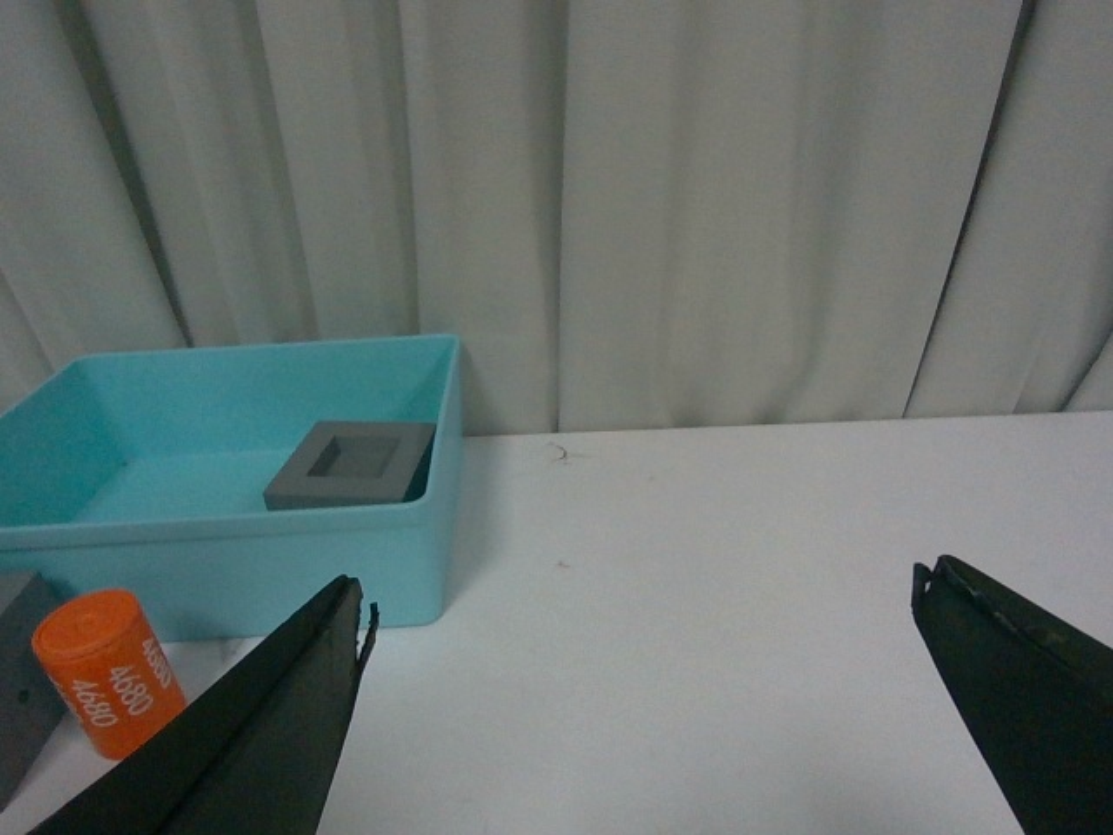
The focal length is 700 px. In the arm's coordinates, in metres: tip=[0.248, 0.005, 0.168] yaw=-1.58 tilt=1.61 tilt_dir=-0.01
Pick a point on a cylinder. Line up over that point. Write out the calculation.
Cylinder: pixel (98, 651)
Going straight down, the gripper lands: below the picture
Error right in the picture: about -0.231 m
Error up in the picture: about 0.159 m
Picture right, in the arm's axes = (cos(yaw), sin(yaw)) = (cos(-1.58), sin(-1.58)) = (-0.009, -1.000)
Picture up, in the arm's axes = (-sin(yaw), cos(yaw)) = (1.000, -0.009)
Move = error right * picture right + error up * picture up = -0.231 * (-0.009, -1.000) + 0.159 * (1.000, -0.009) = (0.161, 0.230) m
Target = tip + move = (0.248, 0.005) + (0.161, 0.230) = (0.409, 0.235) m
Length of the move = sqrt(0.161^2 + 0.230^2) = 0.281 m
Lined up to begin with (within 0.02 m)? 0.281 >= 0.02, so no
